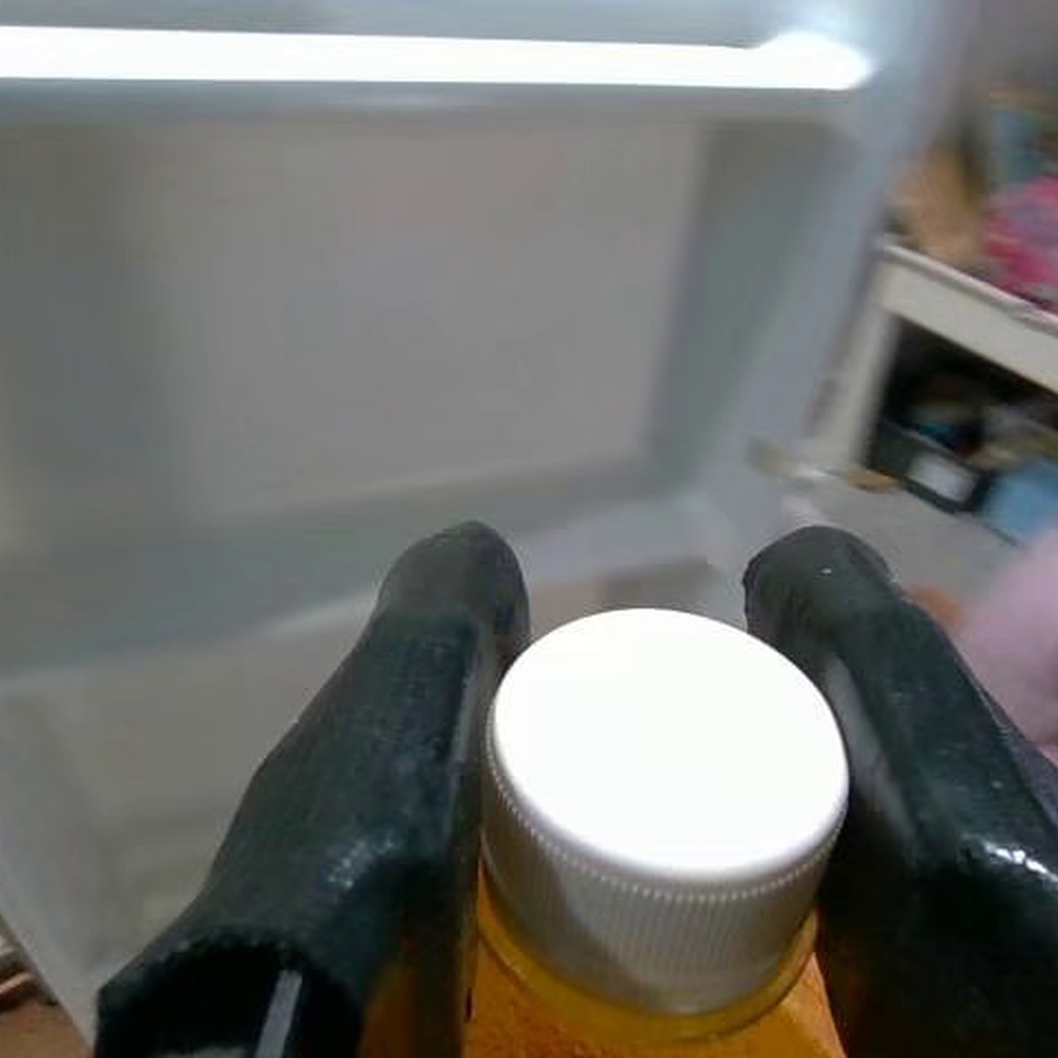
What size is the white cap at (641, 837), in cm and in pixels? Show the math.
True size ≈ 3.2 cm
Edge pixels: (589, 990), (715, 623)
Apparent size = sqrt((715 - 589)^2 + (990 - 623)^2) = 388 px
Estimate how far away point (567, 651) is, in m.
0.08
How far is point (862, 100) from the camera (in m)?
0.31
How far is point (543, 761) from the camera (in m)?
0.07
